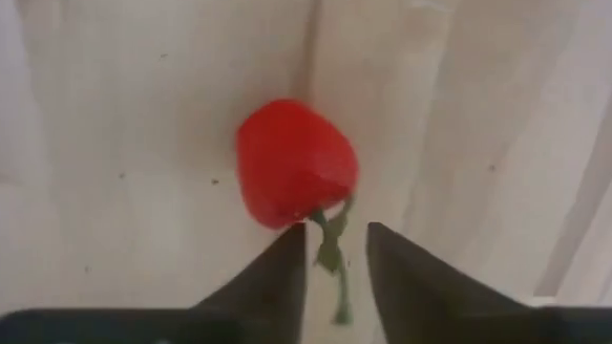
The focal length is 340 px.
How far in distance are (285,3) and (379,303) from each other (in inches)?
3.85

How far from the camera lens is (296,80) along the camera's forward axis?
0.122 metres

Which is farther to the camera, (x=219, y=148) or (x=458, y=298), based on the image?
(x=219, y=148)

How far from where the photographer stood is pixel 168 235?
0.140m

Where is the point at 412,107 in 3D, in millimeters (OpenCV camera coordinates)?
(41, -25, 131)

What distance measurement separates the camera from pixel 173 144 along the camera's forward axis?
0.126 meters

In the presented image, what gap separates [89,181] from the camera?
128 millimetres

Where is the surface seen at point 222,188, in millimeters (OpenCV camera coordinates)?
(-33, 7, 135)

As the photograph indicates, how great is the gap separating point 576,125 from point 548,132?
1.3 cm

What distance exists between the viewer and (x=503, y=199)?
5.95 inches

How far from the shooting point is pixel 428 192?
146 millimetres

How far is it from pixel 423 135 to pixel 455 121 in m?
0.014

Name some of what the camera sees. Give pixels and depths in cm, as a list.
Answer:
- red strawberry-like toy (294, 164): 10.6 cm

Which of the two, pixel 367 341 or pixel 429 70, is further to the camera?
pixel 367 341

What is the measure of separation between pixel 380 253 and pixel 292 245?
0.91 inches

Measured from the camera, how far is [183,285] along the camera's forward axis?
0.494ft

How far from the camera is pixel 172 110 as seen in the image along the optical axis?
0.122 m

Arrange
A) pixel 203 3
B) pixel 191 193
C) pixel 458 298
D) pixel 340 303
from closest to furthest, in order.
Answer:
pixel 458 298
pixel 203 3
pixel 191 193
pixel 340 303
